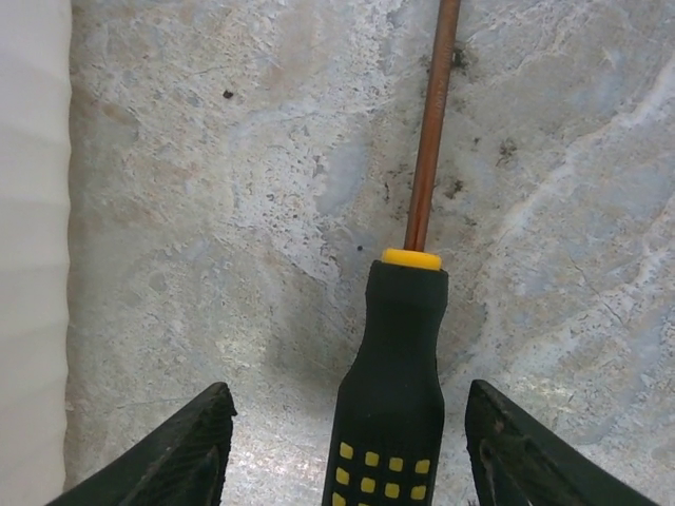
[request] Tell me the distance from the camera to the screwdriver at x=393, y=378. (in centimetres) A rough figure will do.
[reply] ~9 cm
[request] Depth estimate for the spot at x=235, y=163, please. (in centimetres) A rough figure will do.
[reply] ~11 cm
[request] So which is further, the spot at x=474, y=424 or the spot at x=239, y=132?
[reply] the spot at x=239, y=132
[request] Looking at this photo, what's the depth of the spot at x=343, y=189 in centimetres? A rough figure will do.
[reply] ~11 cm
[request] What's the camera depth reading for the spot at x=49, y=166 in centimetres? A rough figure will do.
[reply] ~10 cm
